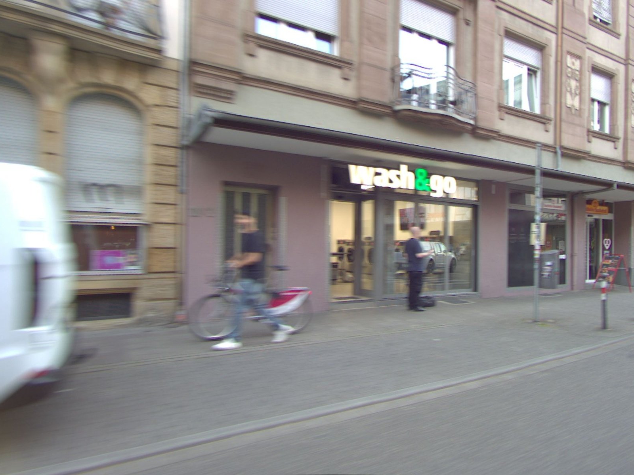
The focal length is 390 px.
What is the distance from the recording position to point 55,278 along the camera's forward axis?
123 inches

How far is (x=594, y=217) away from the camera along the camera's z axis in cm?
1360

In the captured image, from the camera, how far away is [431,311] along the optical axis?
300 inches

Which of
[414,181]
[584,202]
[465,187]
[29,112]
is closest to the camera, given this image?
[29,112]

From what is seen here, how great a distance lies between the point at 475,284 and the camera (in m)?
9.80

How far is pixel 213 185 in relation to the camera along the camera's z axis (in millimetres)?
6887

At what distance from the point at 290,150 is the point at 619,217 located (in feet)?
42.6

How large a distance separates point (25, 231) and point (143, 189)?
401cm

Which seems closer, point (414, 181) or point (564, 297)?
point (414, 181)

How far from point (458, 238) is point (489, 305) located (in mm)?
2490

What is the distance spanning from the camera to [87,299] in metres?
6.26

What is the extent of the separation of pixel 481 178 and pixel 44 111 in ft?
30.1

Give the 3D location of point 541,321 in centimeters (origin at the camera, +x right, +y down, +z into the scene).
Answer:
(406, 146, 684)

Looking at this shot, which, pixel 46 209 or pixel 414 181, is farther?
pixel 414 181

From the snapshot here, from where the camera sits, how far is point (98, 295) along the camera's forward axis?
20.7ft

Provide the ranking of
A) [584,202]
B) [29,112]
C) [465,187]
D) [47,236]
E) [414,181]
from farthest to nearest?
[584,202] → [465,187] → [414,181] → [29,112] → [47,236]

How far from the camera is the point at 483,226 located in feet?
32.5

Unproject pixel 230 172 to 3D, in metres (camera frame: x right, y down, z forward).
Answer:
(-1.52, -1.11, 7.00)

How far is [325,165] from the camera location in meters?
7.86

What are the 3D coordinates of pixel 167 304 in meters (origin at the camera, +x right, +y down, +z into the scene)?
(-2.46, 1.07, 6.59)

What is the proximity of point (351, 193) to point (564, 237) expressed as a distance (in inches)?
290

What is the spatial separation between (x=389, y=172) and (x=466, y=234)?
3.42 meters

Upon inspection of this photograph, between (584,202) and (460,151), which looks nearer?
(460,151)
